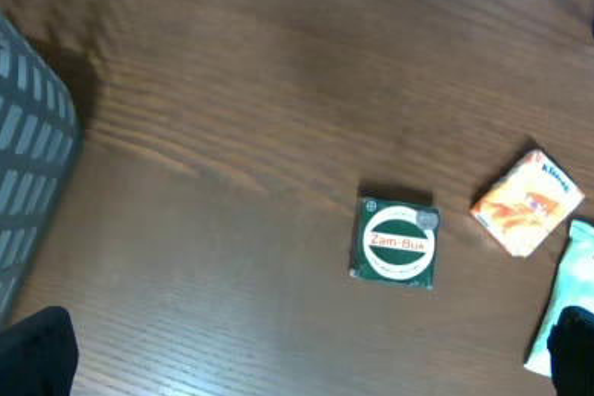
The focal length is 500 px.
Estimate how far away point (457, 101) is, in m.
0.43
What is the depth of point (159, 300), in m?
0.39
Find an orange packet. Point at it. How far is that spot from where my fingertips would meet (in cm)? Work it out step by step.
Where the fingertips would meet: pixel (301, 335), depth ≈ 9.5 cm
Orange packet: pixel (536, 197), depth ≈ 39.3 cm
Ahead = object depth − fingertip depth = 39.3 − 9.5 = 29.8 cm
Right of the fingertips ≈ 18.4 cm
Down from the fingertips ≈ -0.5 cm
Straight-line distance = √(ahead² + right² + down²) = √(29.8² + 18.4² + (-0.5)²) = 35.0 cm
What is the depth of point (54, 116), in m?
0.32
